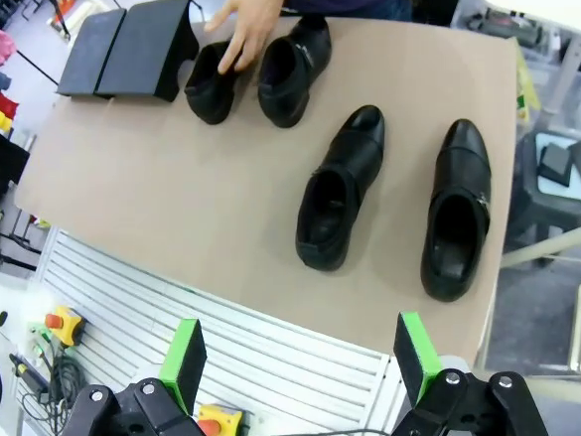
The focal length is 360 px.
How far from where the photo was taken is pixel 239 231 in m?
0.589

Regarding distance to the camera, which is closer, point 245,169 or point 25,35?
point 245,169

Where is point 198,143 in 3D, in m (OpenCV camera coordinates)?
(-0.179, -0.144, 0.676)

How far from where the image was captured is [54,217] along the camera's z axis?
0.760 metres

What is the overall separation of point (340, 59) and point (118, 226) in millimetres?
546

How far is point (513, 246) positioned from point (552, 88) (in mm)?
638

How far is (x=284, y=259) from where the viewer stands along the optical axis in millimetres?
551

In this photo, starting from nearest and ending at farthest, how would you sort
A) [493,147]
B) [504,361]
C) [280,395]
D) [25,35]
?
[493,147]
[280,395]
[504,361]
[25,35]

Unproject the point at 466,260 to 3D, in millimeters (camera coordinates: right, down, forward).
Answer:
(232, 56, 438)

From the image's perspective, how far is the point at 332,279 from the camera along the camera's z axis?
1.702ft

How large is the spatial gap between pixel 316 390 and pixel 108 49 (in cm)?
90.3

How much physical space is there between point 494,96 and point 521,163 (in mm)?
562

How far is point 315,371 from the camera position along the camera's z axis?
61.1 centimetres

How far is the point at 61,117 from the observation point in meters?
0.888

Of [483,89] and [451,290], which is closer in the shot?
[451,290]

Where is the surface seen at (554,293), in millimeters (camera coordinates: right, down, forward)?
(1039, 295, 1132)

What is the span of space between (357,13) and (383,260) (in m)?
0.618

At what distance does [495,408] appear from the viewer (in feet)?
0.267

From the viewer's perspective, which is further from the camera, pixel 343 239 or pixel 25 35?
pixel 25 35

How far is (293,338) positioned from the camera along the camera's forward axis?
0.645 m

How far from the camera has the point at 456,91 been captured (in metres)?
0.546

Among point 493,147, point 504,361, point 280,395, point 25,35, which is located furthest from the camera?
point 25,35

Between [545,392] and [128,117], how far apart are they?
1.205 meters
